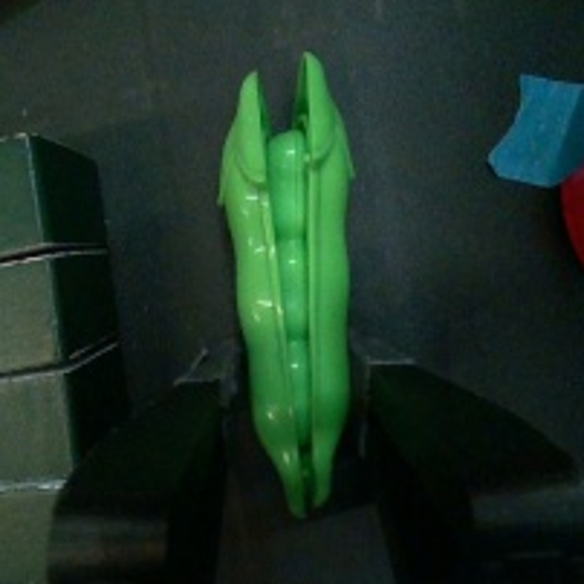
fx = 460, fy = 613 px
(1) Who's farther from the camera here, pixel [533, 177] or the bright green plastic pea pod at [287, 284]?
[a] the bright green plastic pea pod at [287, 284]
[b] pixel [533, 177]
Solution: [b]
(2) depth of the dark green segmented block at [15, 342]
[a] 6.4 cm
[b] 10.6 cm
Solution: [b]
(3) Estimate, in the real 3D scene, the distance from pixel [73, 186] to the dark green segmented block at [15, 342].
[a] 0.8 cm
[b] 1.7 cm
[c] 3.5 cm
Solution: [c]
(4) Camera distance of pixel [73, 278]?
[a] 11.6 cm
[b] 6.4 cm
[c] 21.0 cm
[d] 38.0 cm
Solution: [a]
